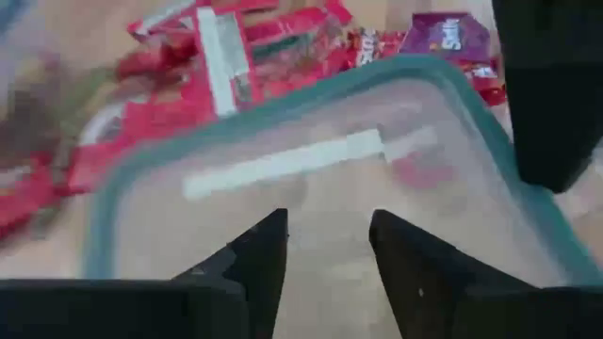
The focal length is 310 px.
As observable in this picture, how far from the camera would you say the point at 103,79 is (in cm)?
32.7

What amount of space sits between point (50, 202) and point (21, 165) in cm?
6.8

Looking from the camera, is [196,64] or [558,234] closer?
[558,234]

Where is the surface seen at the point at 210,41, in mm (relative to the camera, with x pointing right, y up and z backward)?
(-98, 137, -318)

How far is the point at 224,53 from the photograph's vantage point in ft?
1.01

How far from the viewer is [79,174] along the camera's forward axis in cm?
26.1

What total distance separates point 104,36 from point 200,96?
18.5 centimetres

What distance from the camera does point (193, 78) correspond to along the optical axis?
0.982 feet

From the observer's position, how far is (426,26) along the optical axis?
28.6 centimetres

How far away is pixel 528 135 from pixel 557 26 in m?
0.03

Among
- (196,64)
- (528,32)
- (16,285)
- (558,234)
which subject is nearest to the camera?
(16,285)

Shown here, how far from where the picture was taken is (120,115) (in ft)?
0.96

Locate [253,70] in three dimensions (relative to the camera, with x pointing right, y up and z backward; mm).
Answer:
(-48, 97, -290)

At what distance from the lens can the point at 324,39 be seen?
304 mm

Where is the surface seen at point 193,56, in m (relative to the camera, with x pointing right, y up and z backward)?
(-0.116, 0.122, -0.317)

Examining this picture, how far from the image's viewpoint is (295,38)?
0.31 meters

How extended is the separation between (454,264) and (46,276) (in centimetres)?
27.8

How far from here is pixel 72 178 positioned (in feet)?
0.85

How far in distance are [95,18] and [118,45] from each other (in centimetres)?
7.6

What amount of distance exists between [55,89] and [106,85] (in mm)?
64

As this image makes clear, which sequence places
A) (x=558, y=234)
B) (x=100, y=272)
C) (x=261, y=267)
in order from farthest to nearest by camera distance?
(x=100, y=272) > (x=558, y=234) > (x=261, y=267)

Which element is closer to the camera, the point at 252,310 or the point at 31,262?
the point at 252,310

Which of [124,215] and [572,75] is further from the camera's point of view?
[124,215]
